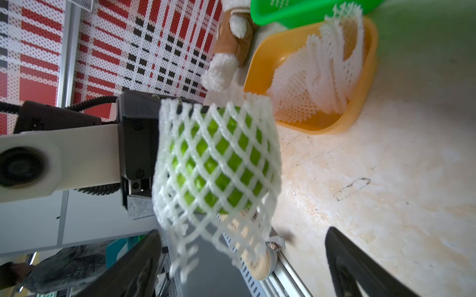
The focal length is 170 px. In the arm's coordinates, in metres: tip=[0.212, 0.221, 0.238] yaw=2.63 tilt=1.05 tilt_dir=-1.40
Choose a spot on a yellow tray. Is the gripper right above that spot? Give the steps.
Yellow tray: at (259, 64)
Spot straight below the gripper: (358, 214)
Gap right in the image: about -0.140 m
Gap up in the image: about 0.306 m
Image right, in the arm's axes = (cos(yaw), sin(yaw)) = (cos(2.63), sin(2.63)) = (-0.872, 0.490)
Image up, in the arm's axes = (-sin(yaw), cos(yaw)) = (-0.490, -0.872)
Move = gap right * image right + gap up * image up = -0.140 * (-0.872, 0.490) + 0.306 * (-0.490, -0.872) = (-0.028, -0.335) m
Target = tip + move = (0.212, 0.221) + (-0.028, -0.335) = (0.184, -0.114) m
Length of the move = sqrt((-0.028)^2 + (-0.335)^2) = 0.336 m
Lined up (within 0.02 m)? 0.336 >= 0.02, so no
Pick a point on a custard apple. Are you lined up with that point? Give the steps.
Custard apple: at (218, 159)
Spot straight below the gripper: (358, 214)
Gap right in the image: about 0.015 m (measured in the arm's xy plane; from this camera angle, the point appears left of the landing spot)
Gap up in the image: about 0.038 m
Image right, in the arm's axes = (cos(yaw), sin(yaw)) = (cos(2.63), sin(2.63)) = (-0.872, 0.490)
Image up, in the arm's axes = (-sin(yaw), cos(yaw)) = (-0.490, -0.872)
Move = gap right * image right + gap up * image up = 0.015 * (-0.872, 0.490) + 0.038 * (-0.490, -0.872) = (-0.032, -0.026) m
Target = tip + move = (0.212, 0.221) + (-0.032, -0.026) = (0.180, 0.195) m
Length of the move = sqrt((-0.032)^2 + (-0.026)^2) = 0.041 m
Lined up (within 0.02 m)? 0.041 >= 0.02, so no
